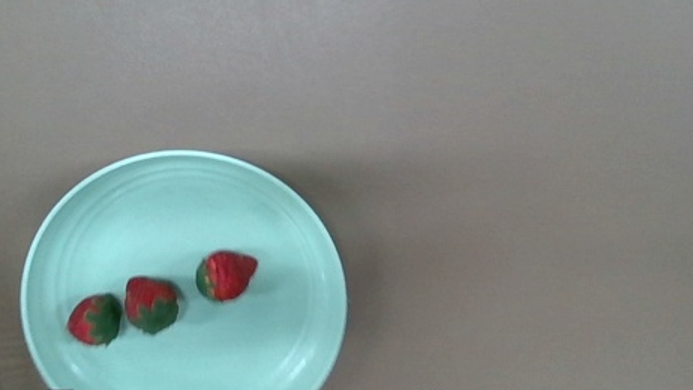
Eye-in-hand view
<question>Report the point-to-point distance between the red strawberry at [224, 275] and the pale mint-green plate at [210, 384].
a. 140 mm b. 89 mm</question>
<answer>b</answer>
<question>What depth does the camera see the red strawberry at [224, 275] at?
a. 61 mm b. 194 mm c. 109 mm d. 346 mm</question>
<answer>d</answer>
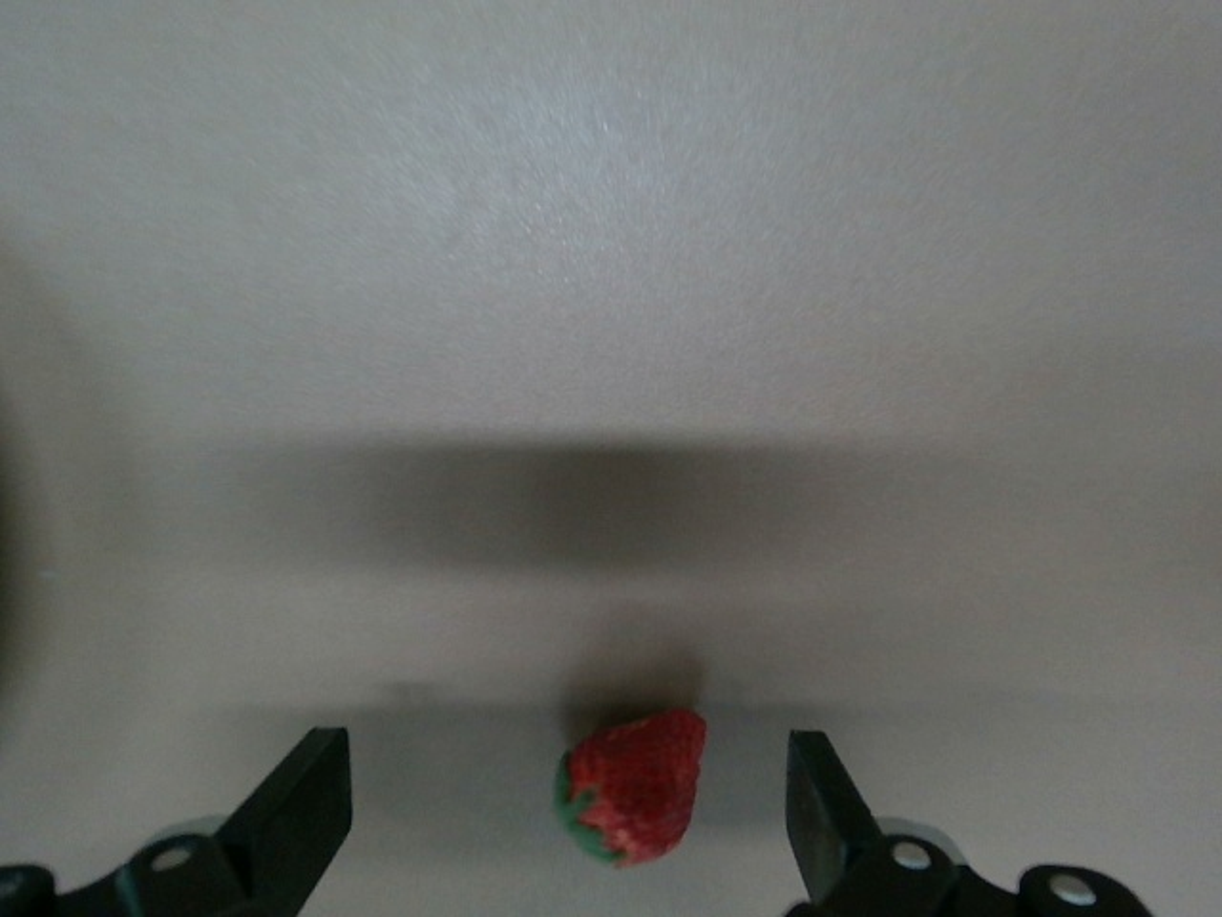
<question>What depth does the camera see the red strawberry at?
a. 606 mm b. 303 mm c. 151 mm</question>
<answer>c</answer>
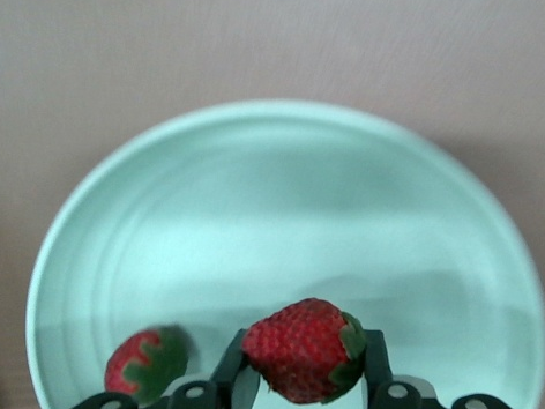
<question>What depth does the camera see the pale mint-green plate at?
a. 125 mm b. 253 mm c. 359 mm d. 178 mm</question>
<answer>d</answer>
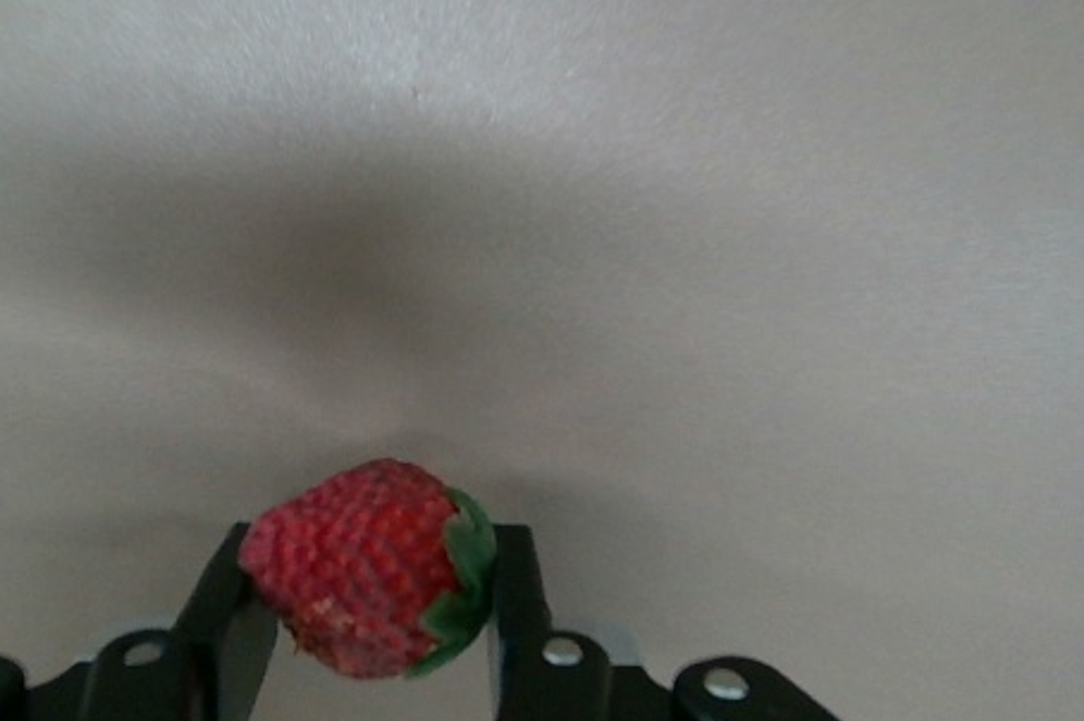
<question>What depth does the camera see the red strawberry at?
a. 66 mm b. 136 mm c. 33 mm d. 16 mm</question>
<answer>b</answer>
